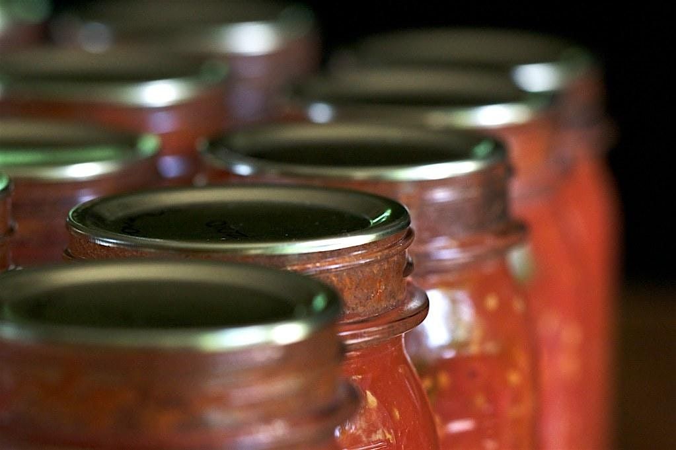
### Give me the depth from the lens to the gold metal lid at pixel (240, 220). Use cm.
36 cm

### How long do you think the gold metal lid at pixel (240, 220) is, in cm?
7 cm

